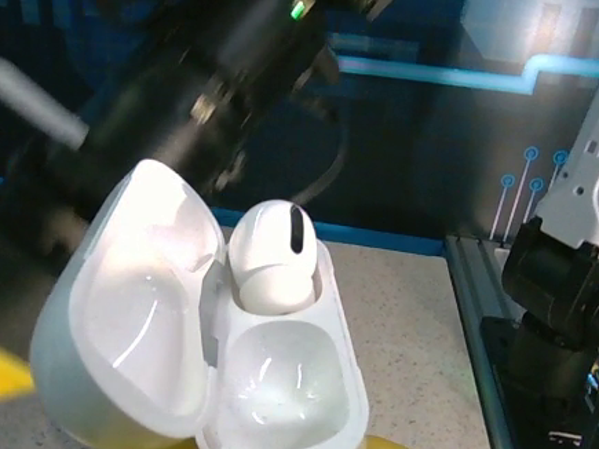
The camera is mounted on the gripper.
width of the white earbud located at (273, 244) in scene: 1.4 centimeters
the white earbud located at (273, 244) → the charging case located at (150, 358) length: 2.9 centimeters
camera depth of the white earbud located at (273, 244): 8.3 centimeters
